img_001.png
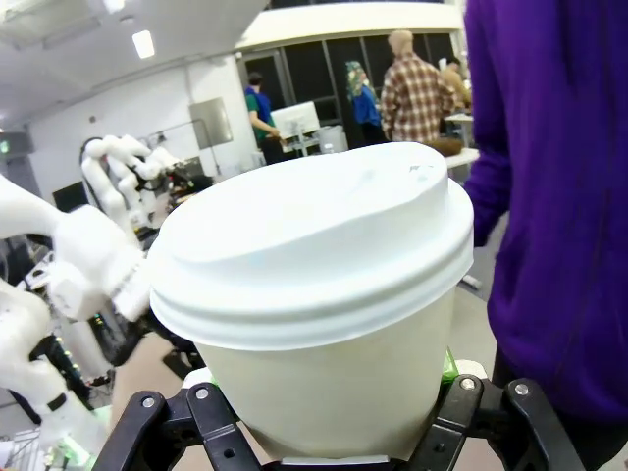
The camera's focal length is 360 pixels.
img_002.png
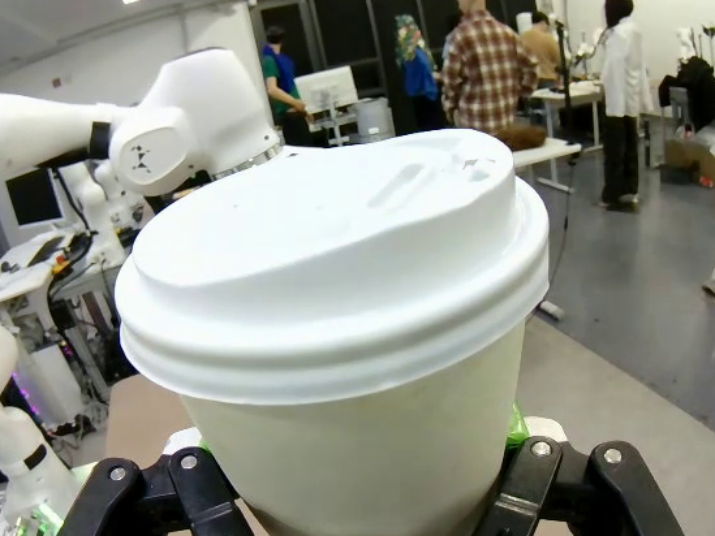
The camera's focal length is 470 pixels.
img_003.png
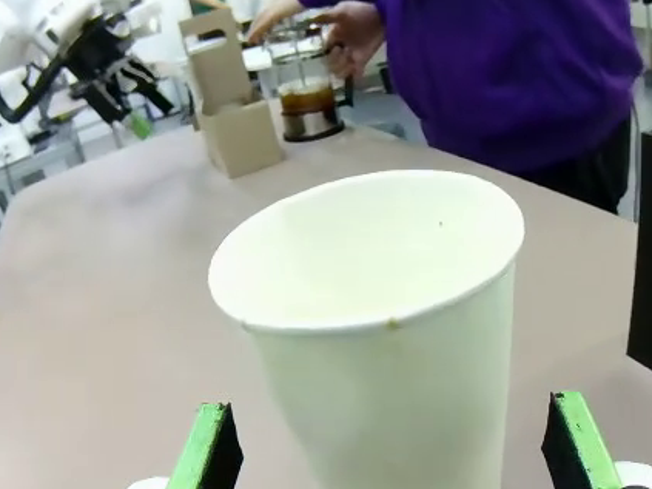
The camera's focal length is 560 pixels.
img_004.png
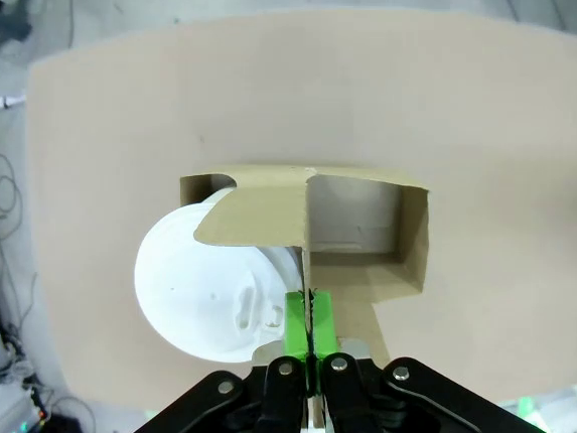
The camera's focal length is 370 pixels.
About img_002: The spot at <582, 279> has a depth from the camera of 2.66 m.
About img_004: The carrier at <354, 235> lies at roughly 0.46 m from the camera.
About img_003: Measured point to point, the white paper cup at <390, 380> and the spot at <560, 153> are 0.60 m apart.
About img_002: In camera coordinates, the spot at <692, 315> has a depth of 2.09 m.
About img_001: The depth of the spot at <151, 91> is 5.13 m.
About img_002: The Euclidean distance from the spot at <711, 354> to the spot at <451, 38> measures 2.09 m.
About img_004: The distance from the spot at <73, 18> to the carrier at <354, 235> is 1.71 m.
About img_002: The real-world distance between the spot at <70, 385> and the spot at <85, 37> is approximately 4.66 m.
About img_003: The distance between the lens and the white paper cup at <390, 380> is 0.12 m.
